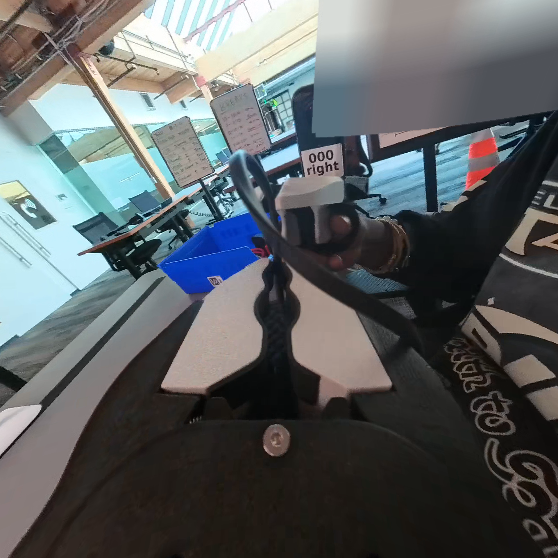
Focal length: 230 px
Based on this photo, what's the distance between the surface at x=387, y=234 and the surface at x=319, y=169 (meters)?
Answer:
0.105
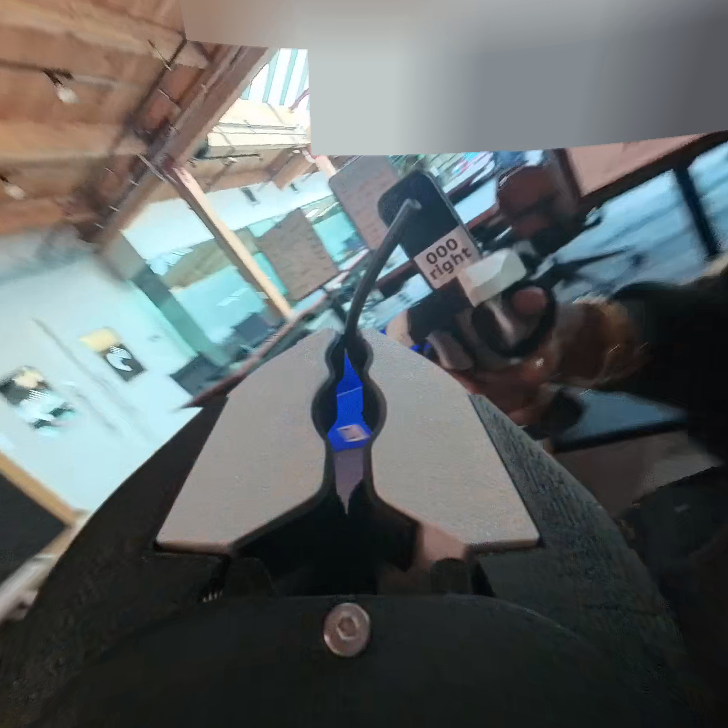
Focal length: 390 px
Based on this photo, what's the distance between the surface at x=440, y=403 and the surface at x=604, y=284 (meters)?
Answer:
2.480
